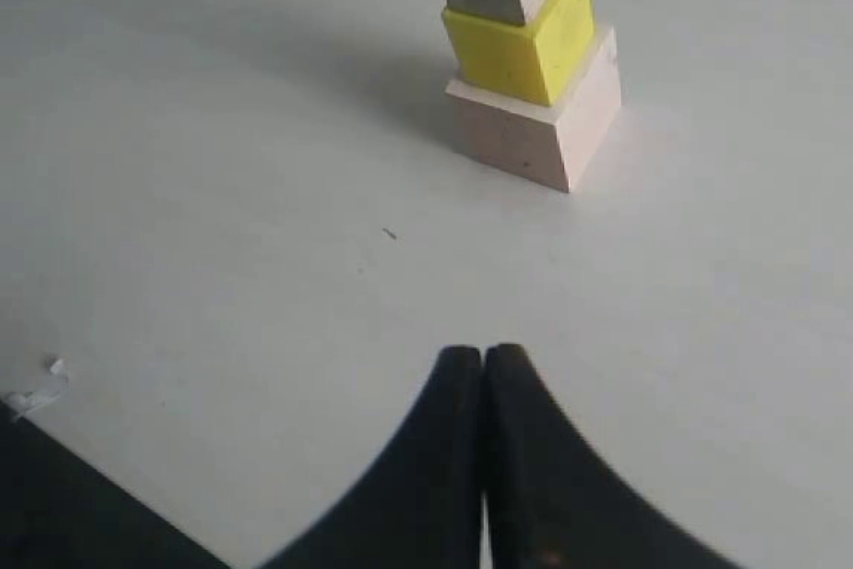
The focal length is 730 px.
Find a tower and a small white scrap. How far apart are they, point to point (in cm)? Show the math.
Tower: pixel (526, 43), depth: about 39.0 cm
Small white scrap: pixel (42, 386), depth: about 50.9 cm
Offset in the image plane: about 38.7 cm
Depth offset = 50.9 - 39.0 = 11.9 cm
Total distance = sqrt(offset in the image plane^2 + depth offset^2) = sqrt(38.7^2 + 11.9^2) = 40.5 cm
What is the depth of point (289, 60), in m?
0.620
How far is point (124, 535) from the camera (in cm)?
44.1
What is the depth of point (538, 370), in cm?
43.4
